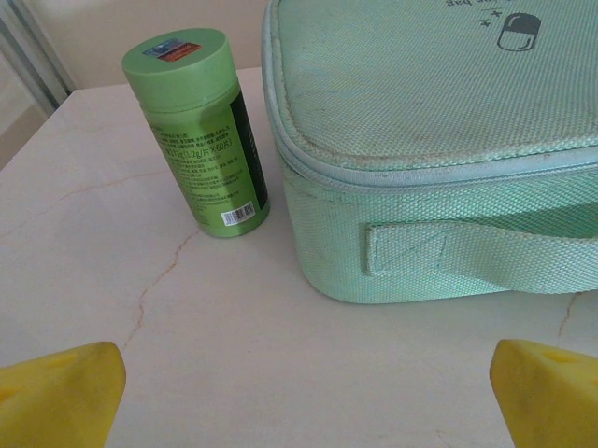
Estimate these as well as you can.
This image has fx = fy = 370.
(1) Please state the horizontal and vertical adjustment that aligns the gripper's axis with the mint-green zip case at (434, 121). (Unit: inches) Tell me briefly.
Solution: Move 1.9 inches to the right and 1.9 inches up.
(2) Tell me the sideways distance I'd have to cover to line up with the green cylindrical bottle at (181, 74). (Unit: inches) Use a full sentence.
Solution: The off-center distance of the green cylindrical bottle from the gripper centerline is 2.0 inches to the left.
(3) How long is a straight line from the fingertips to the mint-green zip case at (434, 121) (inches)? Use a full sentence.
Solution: The mint-green zip case lies roughly 3.7 inches from the fingertips.
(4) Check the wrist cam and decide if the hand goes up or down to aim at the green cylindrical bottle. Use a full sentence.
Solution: To point straight at the green cylindrical bottle, the robot's hand shifts in its camera picture up.
